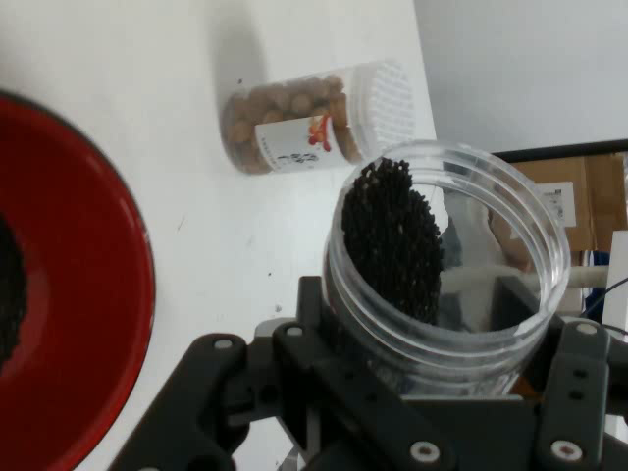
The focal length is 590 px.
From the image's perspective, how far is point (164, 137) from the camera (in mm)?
369

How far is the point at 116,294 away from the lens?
281 mm

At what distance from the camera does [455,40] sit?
42.38 inches

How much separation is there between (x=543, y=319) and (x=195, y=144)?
0.952 ft

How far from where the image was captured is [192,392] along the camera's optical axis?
11.9cm

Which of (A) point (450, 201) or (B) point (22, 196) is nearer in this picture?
(A) point (450, 201)

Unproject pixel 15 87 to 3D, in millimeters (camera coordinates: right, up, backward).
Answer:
(-145, 71, -289)

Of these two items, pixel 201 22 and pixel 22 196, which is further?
pixel 201 22

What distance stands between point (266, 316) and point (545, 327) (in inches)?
12.46

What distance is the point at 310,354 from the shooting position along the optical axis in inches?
5.18

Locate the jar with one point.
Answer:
(446, 266)

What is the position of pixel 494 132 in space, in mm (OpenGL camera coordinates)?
(338, 192, -1124)

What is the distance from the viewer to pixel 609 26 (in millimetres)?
953

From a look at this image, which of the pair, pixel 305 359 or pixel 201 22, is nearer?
pixel 305 359

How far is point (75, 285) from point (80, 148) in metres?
0.072

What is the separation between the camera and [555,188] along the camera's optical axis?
1.258 meters

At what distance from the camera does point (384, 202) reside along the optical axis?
176 millimetres

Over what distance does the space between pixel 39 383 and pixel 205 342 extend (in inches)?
6.75
